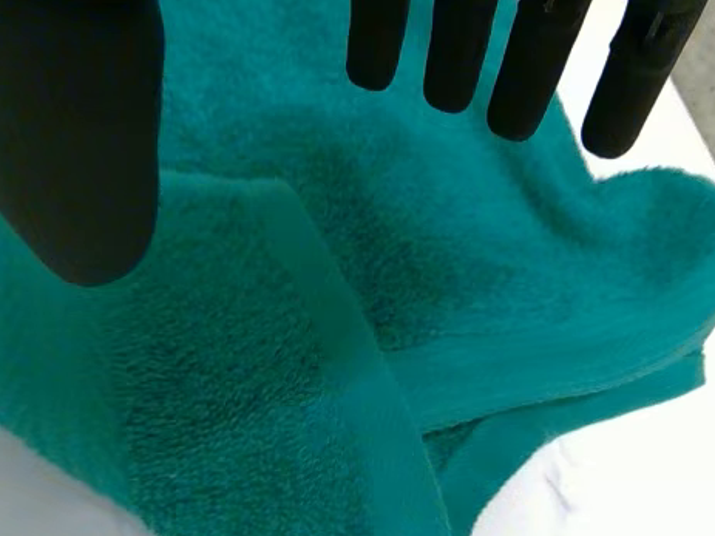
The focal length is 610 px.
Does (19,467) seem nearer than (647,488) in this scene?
Yes

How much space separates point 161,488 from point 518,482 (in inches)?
5.25

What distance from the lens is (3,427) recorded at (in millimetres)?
138

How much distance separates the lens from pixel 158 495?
15.0 cm

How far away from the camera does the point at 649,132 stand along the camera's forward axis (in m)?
0.450

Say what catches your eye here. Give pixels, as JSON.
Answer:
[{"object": "flatter woven hem", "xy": [357, 397]}]

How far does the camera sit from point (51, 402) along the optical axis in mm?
144

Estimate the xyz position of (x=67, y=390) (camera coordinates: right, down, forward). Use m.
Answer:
(-0.069, 0.029, 0.146)

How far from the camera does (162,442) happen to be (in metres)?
0.154

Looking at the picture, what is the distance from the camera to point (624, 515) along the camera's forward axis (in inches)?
10.04

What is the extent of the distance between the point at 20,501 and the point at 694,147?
53.6 cm

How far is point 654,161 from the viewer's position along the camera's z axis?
0.433m

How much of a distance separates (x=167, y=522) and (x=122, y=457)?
1.9 centimetres

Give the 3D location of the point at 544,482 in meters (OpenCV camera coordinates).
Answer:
(0.072, 0.082, 0.234)

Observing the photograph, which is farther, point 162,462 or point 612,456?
point 612,456

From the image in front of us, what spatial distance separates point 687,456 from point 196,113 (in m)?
0.282

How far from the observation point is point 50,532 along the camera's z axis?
0.447 feet

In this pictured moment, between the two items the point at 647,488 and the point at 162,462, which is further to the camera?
the point at 647,488
